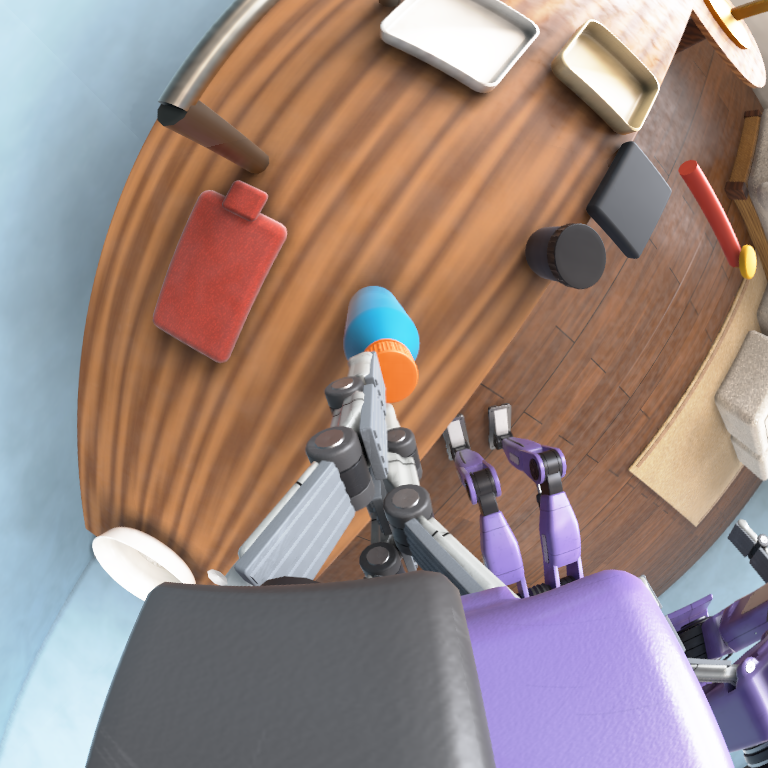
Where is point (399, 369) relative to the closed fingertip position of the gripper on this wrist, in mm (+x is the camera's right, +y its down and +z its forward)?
(9, -32, 27)

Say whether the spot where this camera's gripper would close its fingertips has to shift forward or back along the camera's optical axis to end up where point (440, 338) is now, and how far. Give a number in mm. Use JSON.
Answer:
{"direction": "forward", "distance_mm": 230}

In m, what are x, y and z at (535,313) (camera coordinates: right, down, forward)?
(0.584, -0.272, 1.160)

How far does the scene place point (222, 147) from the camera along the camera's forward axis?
0.647ft

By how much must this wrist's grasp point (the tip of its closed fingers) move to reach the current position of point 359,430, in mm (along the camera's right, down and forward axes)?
(-7, -10, -52)

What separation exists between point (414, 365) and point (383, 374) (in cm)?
1.8

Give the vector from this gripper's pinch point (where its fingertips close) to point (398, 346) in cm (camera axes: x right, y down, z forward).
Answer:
(0.9, -4.6, 3.3)

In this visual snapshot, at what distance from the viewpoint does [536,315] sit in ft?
3.817

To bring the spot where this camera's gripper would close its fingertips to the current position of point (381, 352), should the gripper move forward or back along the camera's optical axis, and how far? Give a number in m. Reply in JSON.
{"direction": "forward", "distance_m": 0.023}

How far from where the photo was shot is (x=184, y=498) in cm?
47.3

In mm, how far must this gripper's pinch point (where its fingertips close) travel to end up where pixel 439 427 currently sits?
290

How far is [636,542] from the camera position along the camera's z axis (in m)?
1.887

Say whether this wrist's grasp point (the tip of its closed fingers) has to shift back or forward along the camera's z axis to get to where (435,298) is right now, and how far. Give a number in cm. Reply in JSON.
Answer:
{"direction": "forward", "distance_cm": 21.1}

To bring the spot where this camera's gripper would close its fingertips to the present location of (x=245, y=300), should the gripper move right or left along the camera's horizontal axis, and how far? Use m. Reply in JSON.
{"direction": "left", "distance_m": 0.151}

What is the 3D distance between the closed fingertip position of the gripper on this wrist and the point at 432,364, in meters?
0.254

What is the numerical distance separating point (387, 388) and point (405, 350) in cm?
2.4

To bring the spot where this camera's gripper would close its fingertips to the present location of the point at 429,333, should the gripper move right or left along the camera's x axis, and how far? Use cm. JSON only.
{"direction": "right", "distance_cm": 5.4}

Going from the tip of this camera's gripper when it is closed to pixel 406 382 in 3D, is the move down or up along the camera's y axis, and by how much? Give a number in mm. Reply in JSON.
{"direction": "up", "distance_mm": 25}

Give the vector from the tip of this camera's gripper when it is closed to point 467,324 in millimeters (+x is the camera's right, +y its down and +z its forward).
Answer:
(99, -95, 224)

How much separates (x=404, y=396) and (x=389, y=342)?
0.106 ft
